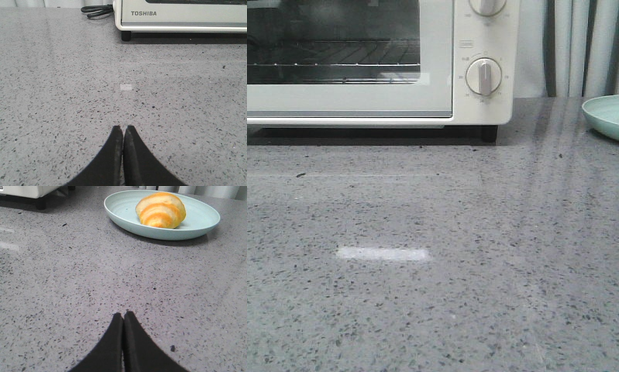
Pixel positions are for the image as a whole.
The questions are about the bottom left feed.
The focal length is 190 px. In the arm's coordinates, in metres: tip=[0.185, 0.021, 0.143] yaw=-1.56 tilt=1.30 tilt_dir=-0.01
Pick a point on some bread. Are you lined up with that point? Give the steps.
Bread: pixel (161, 210)
Going straight down, the gripper lands at: (123, 360)
Error right in the image ≈ 0.058 m
Error up in the image ≈ 0.216 m
Image right, in the arm's axes = (cos(yaw), sin(yaw)) = (cos(-1.56), sin(-1.56)) = (0.011, -1.000)
Image up, in the arm's axes = (-sin(yaw), cos(yaw)) = (1.000, 0.011)
Move = error right × image right + error up × image up = 0.058 × (0.011, -1.000) + 0.216 × (1.000, 0.011) = (0.217, -0.056) m
Target = tip + move = (0.185, 0.021) + (0.217, -0.056) = (0.402, -0.035) m
Distance to move = √(0.217² + (-0.056)²) = 0.224 m
Lined up (within 0.02 m)? 0.224 ≥ 0.02, so no
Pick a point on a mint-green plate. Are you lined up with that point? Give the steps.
Mint-green plate: pixel (124, 215)
Going straight down, the gripper lands at: (123, 360)
Error right in the image ≈ 0.004 m
Error up in the image ≈ 0.280 m
Image right, in the arm's axes = (cos(yaw), sin(yaw)) = (cos(-1.56), sin(-1.56)) = (0.011, -1.000)
Image up, in the arm's axes = (-sin(yaw), cos(yaw)) = (1.000, 0.011)
Move = error right × image right + error up × image up = 0.004 × (0.011, -1.000) + 0.280 × (1.000, 0.011) = (0.280, -0.001) m
Target = tip + move = (0.185, 0.021) + (0.280, -0.001) = (0.465, 0.020) m
Distance to move = √(0.280² + (-0.001)²) = 0.280 m
Lined up (within 0.02 m)? 0.280 ≥ 0.02, so no
